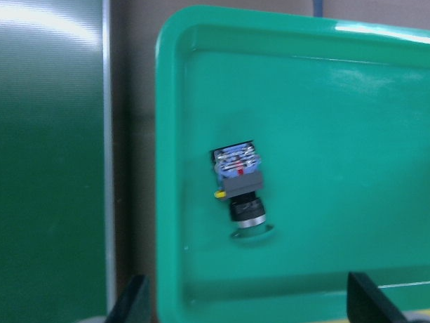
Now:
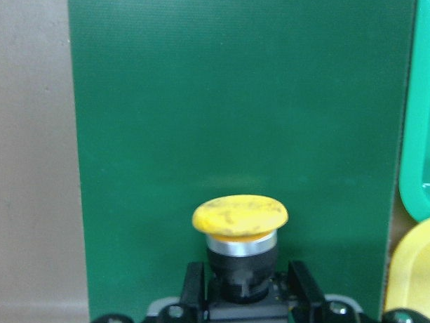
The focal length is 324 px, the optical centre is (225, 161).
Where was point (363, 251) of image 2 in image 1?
out of view
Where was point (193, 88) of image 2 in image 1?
out of view
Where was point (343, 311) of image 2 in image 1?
on the gripper
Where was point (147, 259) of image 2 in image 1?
out of view
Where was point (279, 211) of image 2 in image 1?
out of view
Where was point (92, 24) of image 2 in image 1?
out of view
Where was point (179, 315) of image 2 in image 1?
on the gripper
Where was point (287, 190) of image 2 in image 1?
out of view
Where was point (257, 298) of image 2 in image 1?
out of view
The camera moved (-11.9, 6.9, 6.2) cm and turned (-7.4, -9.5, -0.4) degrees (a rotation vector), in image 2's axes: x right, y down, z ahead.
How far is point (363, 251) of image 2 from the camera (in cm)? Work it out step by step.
Match in image 1: out of view, so can't triangulate
Estimated depth ~ 16.2 cm
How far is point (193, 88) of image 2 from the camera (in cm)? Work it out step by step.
Match in image 1: out of view, so can't triangulate
Estimated depth ~ 14.4 cm
